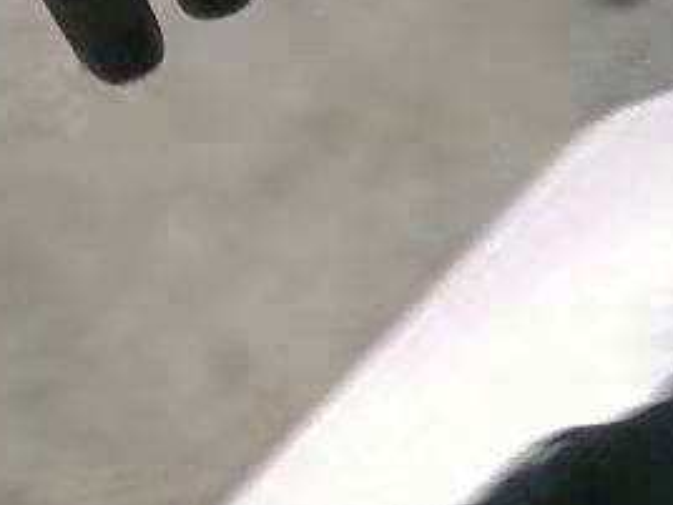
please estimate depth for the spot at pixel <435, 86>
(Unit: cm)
88.1 cm
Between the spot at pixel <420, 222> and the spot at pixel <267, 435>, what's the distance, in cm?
22.7 cm
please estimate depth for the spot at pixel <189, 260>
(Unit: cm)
75.3 cm
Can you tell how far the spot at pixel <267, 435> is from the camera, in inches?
30.0 in
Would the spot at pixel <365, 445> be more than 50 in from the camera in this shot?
no
